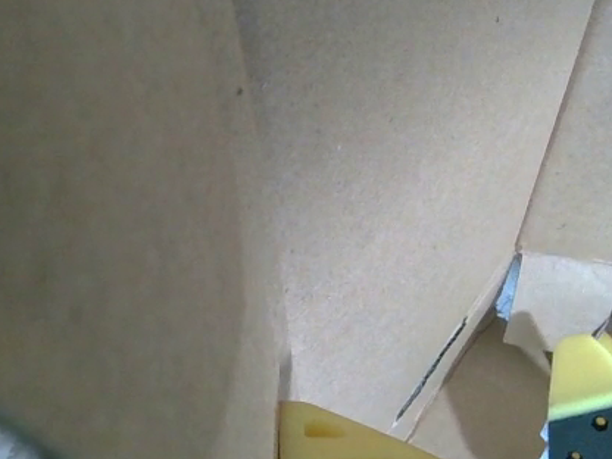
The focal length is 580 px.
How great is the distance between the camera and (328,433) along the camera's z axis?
0.267 ft

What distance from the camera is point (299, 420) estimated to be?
0.278 ft

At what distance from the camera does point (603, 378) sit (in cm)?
23.7

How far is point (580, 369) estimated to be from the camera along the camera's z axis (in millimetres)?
246
